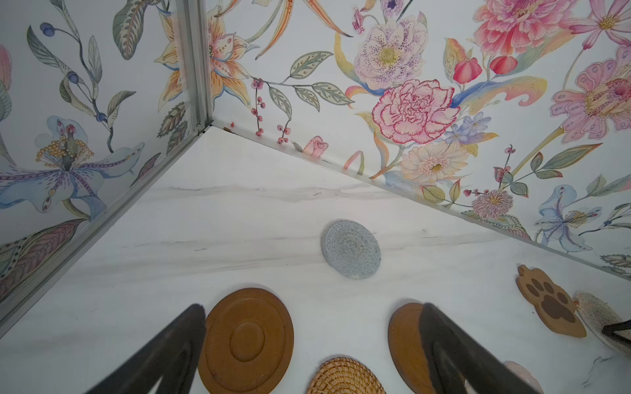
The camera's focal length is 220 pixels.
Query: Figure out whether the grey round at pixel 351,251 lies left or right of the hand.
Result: right
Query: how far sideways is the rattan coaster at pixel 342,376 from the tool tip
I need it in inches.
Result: 1.5 in right
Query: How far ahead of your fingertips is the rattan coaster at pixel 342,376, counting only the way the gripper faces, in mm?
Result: 82 mm
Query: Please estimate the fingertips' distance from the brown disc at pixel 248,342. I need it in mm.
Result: 215 mm
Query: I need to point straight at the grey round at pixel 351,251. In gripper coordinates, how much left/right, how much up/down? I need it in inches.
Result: 2.9 in right / 6.7 in down
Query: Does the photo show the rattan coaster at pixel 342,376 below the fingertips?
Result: yes
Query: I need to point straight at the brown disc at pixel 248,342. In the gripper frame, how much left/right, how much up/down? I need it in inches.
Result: 2.9 in left / 7.0 in down
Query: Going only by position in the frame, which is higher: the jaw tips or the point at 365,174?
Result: the point at 365,174
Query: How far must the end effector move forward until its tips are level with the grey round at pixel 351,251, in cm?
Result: 23.8 cm
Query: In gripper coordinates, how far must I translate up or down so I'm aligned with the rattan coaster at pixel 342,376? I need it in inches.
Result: 8.6 in down
